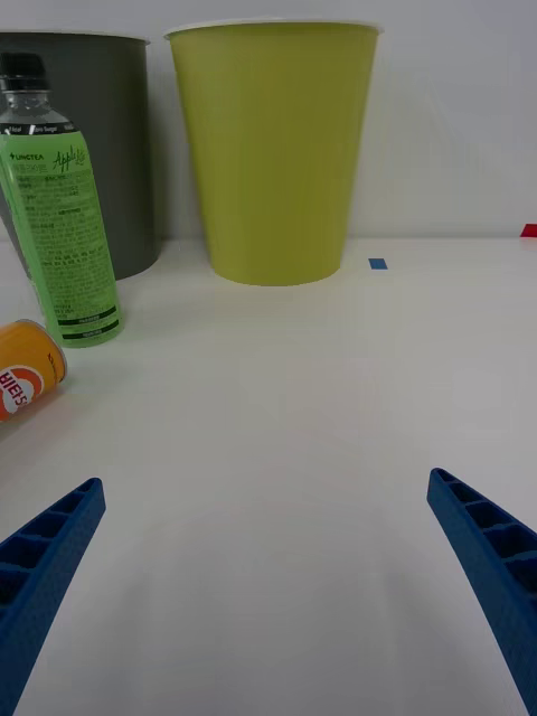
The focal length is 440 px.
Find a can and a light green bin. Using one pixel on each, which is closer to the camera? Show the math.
Can: pixel (28, 361), depth ≈ 27.9 cm
Light green bin: pixel (274, 132), depth ≈ 38.9 cm
Compare the depths: 27.9 < 38.9
Answer: can
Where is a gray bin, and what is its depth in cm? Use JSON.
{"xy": [105, 87], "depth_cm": 40.0}
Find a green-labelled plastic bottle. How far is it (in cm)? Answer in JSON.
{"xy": [47, 180], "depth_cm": 29.5}
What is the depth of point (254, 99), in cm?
37.4
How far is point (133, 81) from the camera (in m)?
0.43
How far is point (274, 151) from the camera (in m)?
0.40
